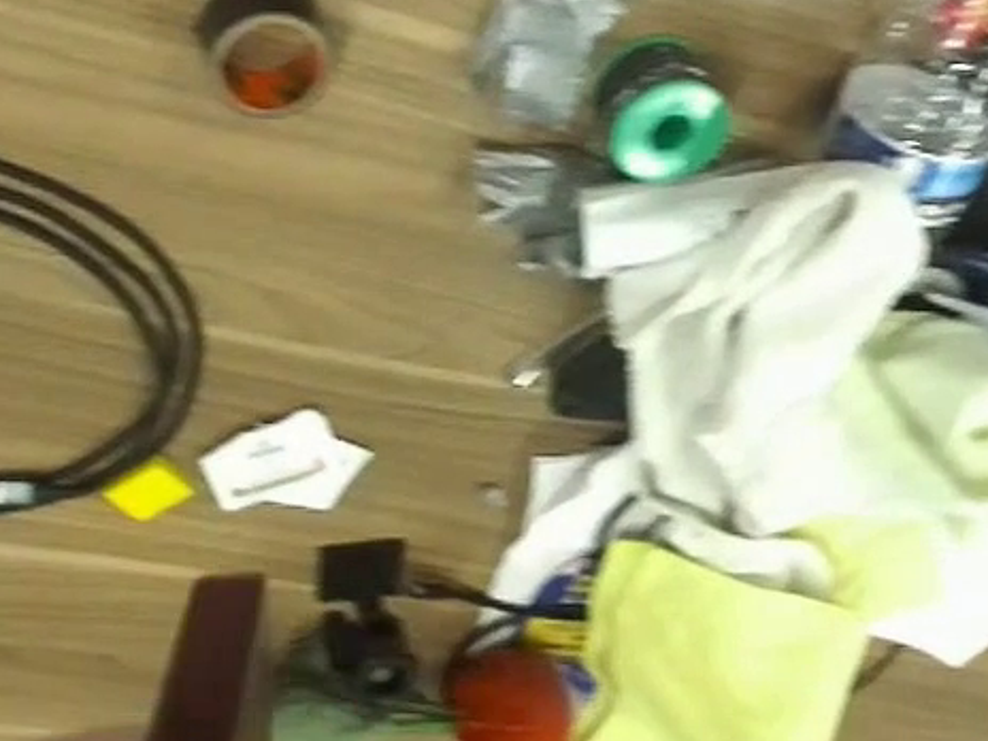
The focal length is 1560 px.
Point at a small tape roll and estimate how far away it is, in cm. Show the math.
Location: (254, 28)
Endpoints: (210, 66), (321, 21)
Size in the image = sqrt((321 - 210)^2 + (66 - 21)^2) = 120 px
Physical size: about 4.3 cm
Depth = focal length * physical size / size in the image = 1560 * 4.3 / 120 = 55.9 cm
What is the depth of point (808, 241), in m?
0.620
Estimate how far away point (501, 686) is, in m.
0.897
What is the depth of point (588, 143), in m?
0.642
